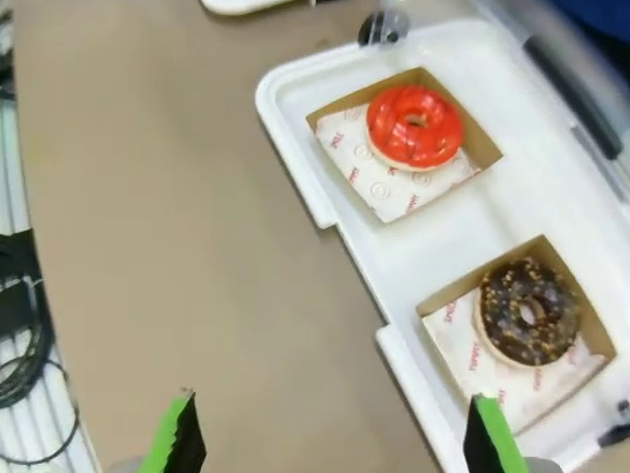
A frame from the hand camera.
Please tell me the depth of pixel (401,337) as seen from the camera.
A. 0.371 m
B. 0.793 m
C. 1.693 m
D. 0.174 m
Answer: A.
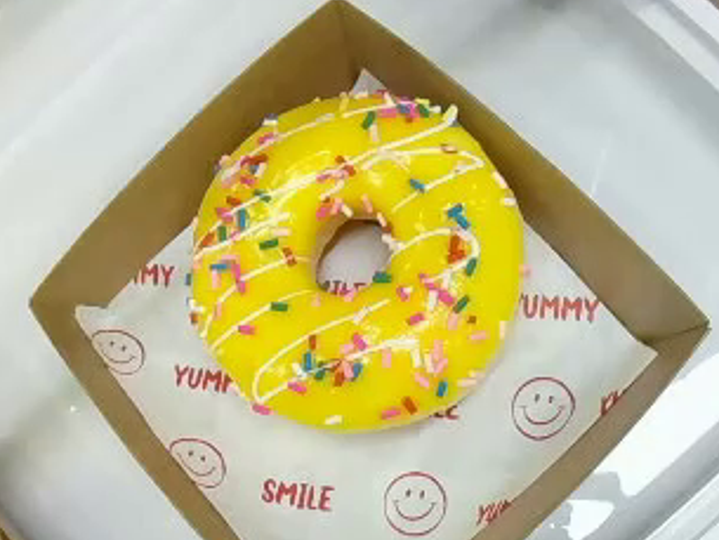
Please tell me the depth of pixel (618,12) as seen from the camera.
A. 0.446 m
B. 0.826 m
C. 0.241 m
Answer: C.
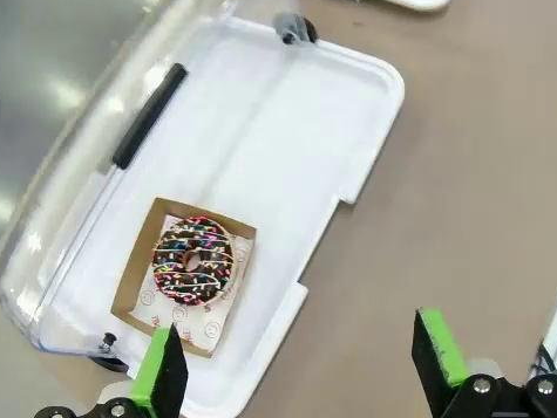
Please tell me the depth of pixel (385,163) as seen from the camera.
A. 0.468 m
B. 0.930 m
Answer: A.
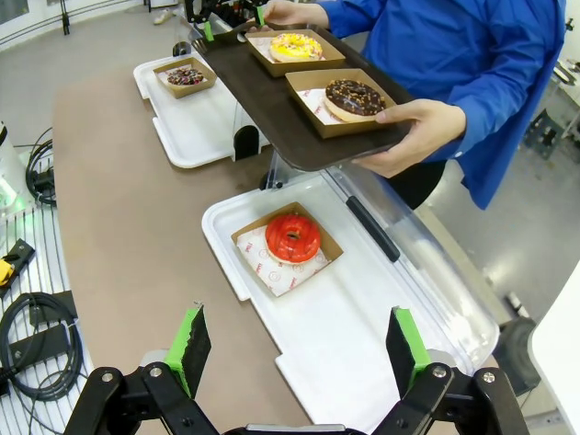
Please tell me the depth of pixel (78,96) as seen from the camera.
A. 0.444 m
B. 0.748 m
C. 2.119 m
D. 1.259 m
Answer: B.
